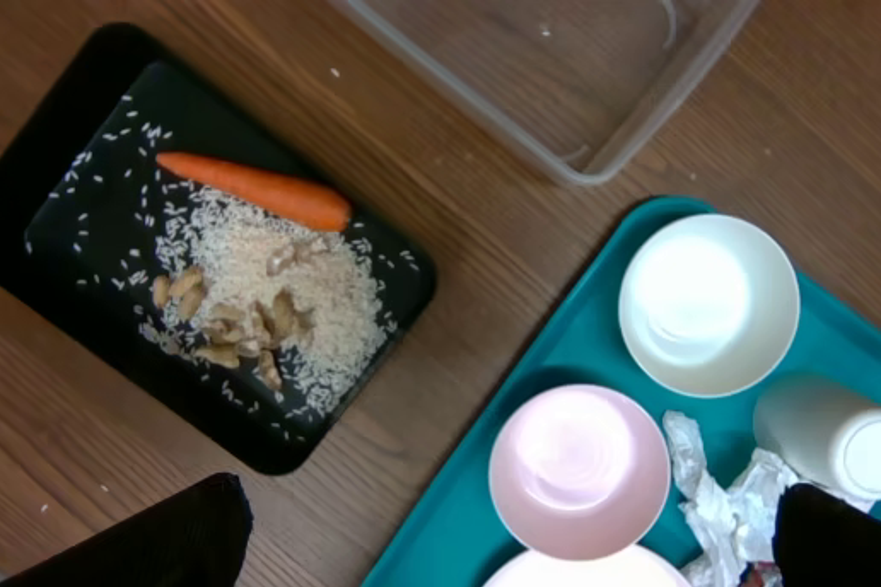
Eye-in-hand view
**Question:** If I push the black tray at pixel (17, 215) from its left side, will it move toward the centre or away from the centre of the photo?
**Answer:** toward the centre

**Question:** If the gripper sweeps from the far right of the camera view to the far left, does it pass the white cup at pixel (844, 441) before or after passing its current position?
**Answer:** before

